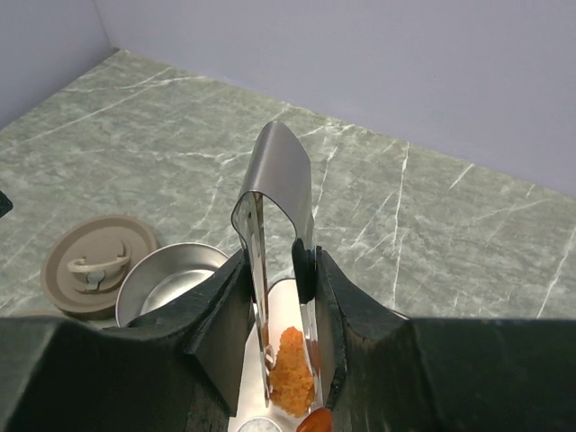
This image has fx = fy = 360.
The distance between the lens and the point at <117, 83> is 23 in.
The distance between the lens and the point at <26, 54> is 21 in.
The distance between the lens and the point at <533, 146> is 17 in.
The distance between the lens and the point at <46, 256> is 14 in.
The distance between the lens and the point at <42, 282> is 14 in.
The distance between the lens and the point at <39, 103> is 22 in.
